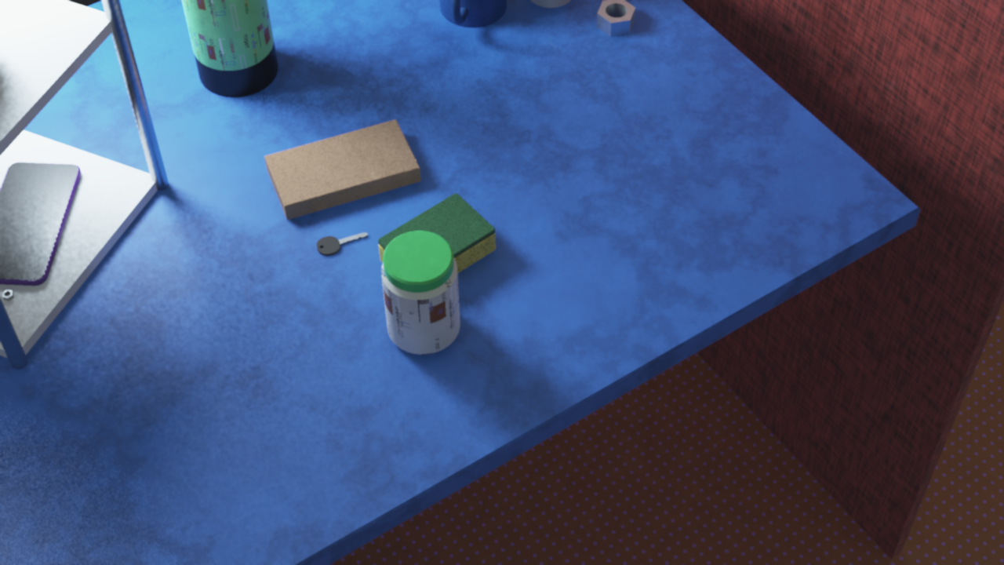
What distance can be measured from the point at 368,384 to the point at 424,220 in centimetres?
18.3

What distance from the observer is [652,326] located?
1.435 metres

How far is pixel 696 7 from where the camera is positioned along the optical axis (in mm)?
2072

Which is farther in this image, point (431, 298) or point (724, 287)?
point (724, 287)

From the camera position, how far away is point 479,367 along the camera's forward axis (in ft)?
4.613

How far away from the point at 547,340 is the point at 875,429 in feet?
2.991

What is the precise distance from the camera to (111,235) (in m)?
1.497

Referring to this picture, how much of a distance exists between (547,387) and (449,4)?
521 mm

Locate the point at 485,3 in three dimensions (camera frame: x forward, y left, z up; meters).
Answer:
(1.682, 0.019, 0.314)

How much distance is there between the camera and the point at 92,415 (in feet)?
4.514

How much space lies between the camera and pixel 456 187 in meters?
1.550

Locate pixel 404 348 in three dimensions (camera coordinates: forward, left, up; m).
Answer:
(1.410, 0.092, -0.062)

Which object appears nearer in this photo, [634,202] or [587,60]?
[634,202]

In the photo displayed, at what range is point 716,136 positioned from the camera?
5.228 feet

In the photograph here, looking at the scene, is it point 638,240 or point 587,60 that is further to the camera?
point 587,60

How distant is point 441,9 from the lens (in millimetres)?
1719

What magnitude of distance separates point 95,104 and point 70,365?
0.352 meters
